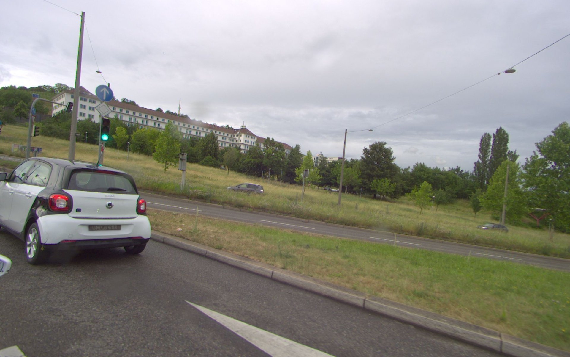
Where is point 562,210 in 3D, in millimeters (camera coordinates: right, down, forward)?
(24225, 2029, 25682)

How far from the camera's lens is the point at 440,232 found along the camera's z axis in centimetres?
2045

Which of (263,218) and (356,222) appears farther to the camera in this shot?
(356,222)

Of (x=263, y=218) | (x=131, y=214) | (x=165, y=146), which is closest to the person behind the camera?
(x=131, y=214)

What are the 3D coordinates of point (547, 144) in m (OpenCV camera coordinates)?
(22.45, -3.50, 25.16)

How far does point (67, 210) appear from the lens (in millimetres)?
4203

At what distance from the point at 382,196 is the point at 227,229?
210ft

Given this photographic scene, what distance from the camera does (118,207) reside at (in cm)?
469

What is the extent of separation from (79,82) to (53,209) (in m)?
24.3

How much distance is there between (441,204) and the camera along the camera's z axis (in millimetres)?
69195

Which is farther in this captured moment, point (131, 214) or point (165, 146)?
point (165, 146)

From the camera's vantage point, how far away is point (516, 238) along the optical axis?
21.9 meters

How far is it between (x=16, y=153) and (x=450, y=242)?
49311 mm

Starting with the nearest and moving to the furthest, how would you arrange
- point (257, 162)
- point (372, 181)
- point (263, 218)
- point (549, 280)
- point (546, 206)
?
point (549, 280) → point (263, 218) → point (546, 206) → point (372, 181) → point (257, 162)

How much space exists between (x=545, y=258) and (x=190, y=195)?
24401 mm

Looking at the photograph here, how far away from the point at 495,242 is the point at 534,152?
1316cm

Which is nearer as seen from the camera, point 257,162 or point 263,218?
point 263,218

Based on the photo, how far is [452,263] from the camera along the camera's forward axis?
8.78m

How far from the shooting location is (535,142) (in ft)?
88.0

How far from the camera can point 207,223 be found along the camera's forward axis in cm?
1001

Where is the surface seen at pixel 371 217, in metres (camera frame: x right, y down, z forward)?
(6.60, 2.28, 22.77)

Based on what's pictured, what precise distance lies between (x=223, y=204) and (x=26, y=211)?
48.8 ft

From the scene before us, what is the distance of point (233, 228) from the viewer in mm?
9671
